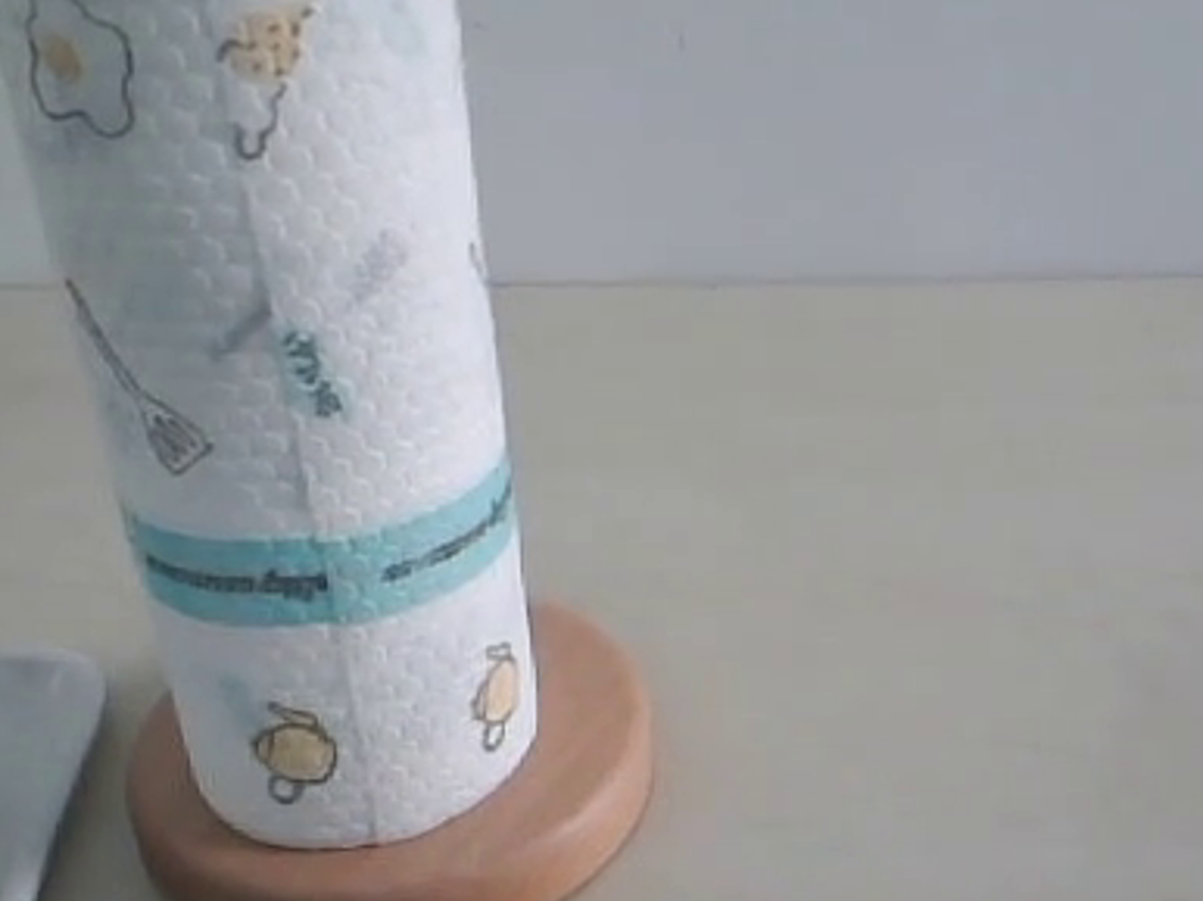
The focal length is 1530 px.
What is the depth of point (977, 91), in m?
0.61
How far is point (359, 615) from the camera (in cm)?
31.6
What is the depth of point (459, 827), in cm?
35.4
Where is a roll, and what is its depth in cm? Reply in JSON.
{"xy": [247, 138], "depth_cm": 26.1}
